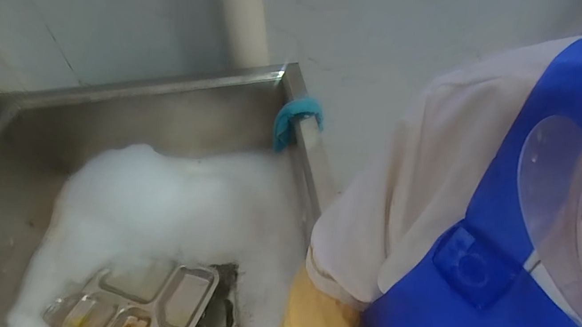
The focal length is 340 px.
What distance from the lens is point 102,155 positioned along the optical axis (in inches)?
37.03

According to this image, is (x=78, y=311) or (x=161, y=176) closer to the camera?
(x=78, y=311)

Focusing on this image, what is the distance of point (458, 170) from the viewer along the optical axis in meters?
0.212

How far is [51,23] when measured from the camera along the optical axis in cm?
114.2

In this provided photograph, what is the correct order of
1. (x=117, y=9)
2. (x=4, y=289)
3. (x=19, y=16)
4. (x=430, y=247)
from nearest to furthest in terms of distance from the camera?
(x=430, y=247) < (x=4, y=289) < (x=19, y=16) < (x=117, y=9)

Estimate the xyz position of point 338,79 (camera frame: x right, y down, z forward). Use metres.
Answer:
(0.186, -0.326, 1.316)

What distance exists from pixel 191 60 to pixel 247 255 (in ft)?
2.631

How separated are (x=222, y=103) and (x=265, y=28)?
29.1cm

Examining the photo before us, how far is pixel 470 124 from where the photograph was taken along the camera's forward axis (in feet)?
0.677

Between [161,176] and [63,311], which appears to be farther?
[161,176]

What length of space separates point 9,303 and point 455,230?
95.2 cm

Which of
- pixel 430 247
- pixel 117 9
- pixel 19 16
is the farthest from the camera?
pixel 117 9

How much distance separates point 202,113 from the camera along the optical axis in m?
0.978

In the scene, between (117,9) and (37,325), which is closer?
(37,325)

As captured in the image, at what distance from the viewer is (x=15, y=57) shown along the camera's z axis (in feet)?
2.719

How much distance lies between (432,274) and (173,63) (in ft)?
4.299

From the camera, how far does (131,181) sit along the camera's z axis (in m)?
0.923

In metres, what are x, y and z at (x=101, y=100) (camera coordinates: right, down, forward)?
(-0.490, -0.163, 0.878)

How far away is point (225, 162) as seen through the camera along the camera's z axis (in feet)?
3.373

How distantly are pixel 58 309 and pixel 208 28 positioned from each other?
87.2cm

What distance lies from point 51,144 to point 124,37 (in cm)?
48.1

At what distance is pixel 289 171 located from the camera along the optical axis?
1.052 m

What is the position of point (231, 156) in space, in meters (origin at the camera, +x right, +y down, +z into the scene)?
(-0.184, -0.023, 1.042)
